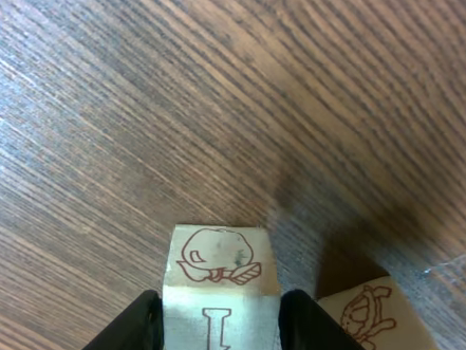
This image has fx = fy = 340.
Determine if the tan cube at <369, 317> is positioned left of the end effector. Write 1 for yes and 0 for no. 0
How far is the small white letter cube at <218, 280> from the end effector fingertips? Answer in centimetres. 1.1cm
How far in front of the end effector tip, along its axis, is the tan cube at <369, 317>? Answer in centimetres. 1.0cm
